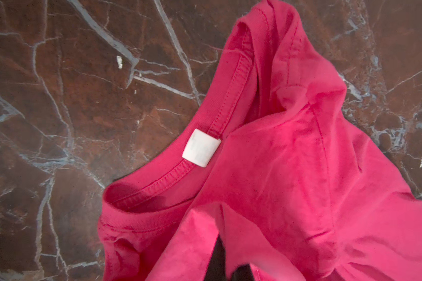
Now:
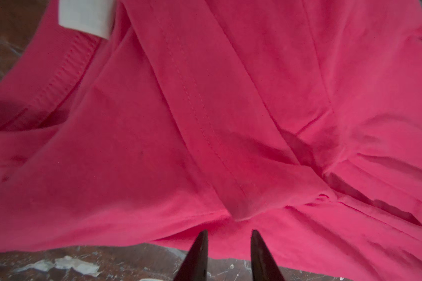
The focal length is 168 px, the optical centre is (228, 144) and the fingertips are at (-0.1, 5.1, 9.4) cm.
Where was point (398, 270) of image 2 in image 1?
out of view
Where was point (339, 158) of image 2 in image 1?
[333, 267]
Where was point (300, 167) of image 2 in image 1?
[299, 275]
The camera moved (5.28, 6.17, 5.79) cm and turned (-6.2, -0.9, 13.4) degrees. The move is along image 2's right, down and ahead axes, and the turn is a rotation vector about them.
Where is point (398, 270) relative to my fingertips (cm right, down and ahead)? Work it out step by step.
Same point in image 1: out of view, so can't triangulate
Estimated depth: about 19.5 cm
Right of the camera: about 19.8 cm
Down from the camera: about 13.7 cm
From the fingertips = (right, down, depth) - fingertips = (19.8, 13.7, 19.5) - (-0.1, 5.1, 9.4) = (19.9, 8.6, 10.1) cm
If I closed now, would that point be between the fingertips? no
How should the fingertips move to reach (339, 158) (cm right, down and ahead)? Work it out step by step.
Same point in image 1: (333, 267)
Lens distortion: small, but non-square pixels can throw off triangulation
Estimated depth: about 13.2 cm
Right of the camera = (x - centre x) * depth / focal length = (339 - 228) * 13.2 / 168 = 8.7 cm
Down from the camera = (y - centre y) * depth / focal length = (158 - 144) * 13.2 / 168 = 1.1 cm
From the fingertips = (right, down, depth) - fingertips = (8.7, 1.1, 13.2) - (-0.1, 5.1, 9.4) = (8.8, -4.0, 3.8) cm
If I closed now, would that point be between the fingertips? no
